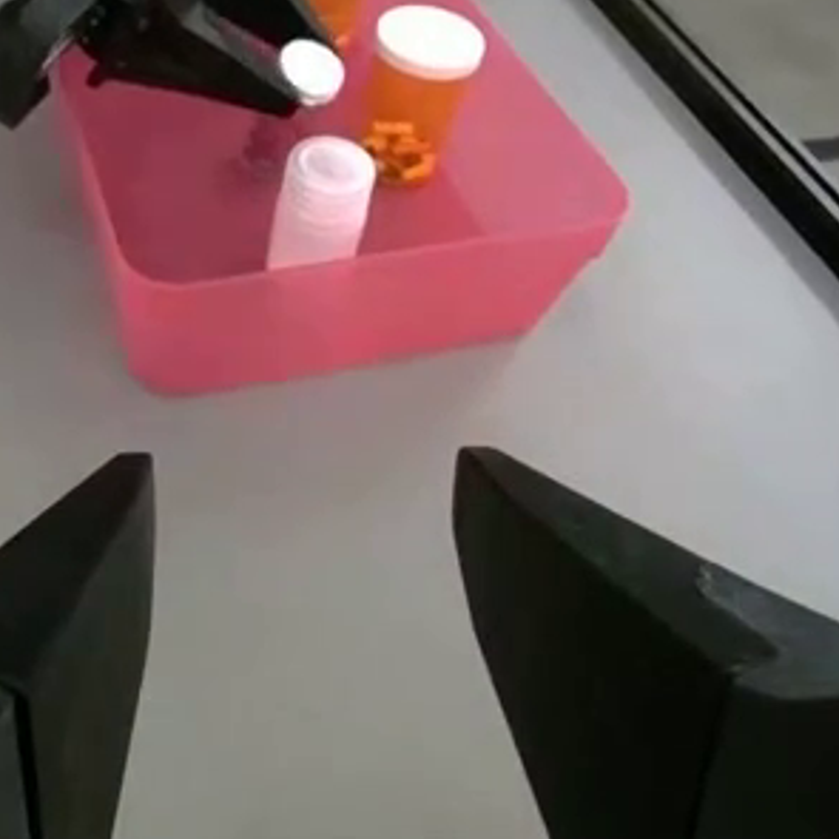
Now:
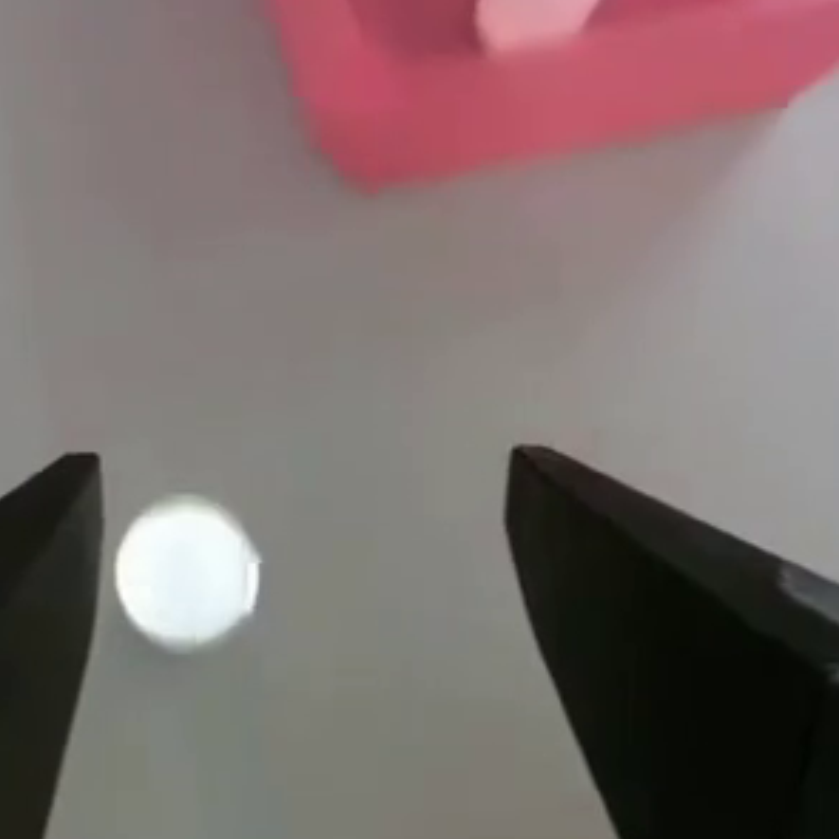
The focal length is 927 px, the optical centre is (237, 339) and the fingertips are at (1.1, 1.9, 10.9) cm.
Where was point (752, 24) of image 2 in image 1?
[476, 256]
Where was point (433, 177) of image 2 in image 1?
[225, 380]
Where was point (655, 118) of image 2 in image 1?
[409, 334]
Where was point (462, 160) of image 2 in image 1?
[246, 364]
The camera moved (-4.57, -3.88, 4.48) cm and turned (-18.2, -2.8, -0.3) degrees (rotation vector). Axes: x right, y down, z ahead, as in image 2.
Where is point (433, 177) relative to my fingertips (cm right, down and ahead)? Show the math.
Same point in image 1: (225, 380)
Lens distortion: small
Without the rotation = (225, 380) rotated by (18.2, 2.8, 0.3) degrees = (272, 79)
Shift in x = 272 - 433 = -161 px
Pixels from centre = 272 - 237 = 35 px
Depth = (focal length · move right - pixels from centre · move ahead) / shift = (927 · (-4.57) - 35 · 4.48) / (-161) = (-4236.39 - 156.8) / (-161) = -4393.19 / (-161) = 27.3 cm
Right of the camera = (x - centre x) · depth / focal length = (433 - 237) · 27.3 / 927 = 5.8 cm
Down from the camera = (y - centre y) · depth / focal length = (177 - 339) · 27.3 / 927 = -4.8 cm
From the fingertips = (right, down, depth) - fingertips = (5.8, -4.8, 27.3) - (1.1, 1.9, 10.9) = (4.7, -6.7, 16.4) cm
Between the fingers? no
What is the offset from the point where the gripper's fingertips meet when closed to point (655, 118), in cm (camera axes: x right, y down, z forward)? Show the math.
Same point in image 1: (409, 334)
Lens distortion: small
Without the rotation = (409, 334) rotated by (18.2, 2.8, 0.3) degrees = (468, 28)
Shift in x = 468 - 655 = -187 px
Pixels from centre = 468 - 237 = 231 px
Depth = (focal length · move right - pixels from centre · move ahead) / shift = (927 · (-4.57) - 231 · 4.48) / (-187) = (-4236.39 - 1034.88) / (-187) = -5271.27 / (-187) = 28.2 cm
Right of the camera = (x - centre x) · depth / focal length = (655 - 237) · 28.2 / 927 = 12.7 cm
Down from the camera = (y - centre y) · depth / focal length = (118 - 339) · 28.2 / 927 = -6.7 cm
From the fingertips = (right, down, depth) - fingertips = (12.7, -6.7, 28.2) - (1.1, 1.9, 10.9) = (11.6, -8.6, 17.3) cm
Between the fingers? no
